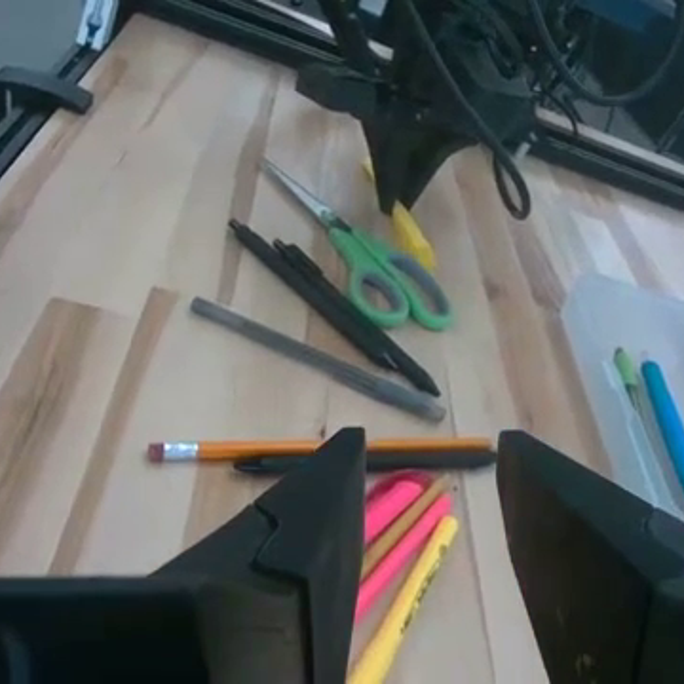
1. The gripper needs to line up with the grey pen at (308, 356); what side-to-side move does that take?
Estimate: 4.7 cm to the left.
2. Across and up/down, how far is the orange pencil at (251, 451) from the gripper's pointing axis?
You'd move 6.6 cm to the left and 8.5 cm down.
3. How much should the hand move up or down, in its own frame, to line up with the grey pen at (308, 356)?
In the end effector's frame, the vertical correction needed to align with the grey pen at (308, 356) is 6.6 cm down.
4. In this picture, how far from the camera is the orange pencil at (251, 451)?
Close to 27.5 cm.
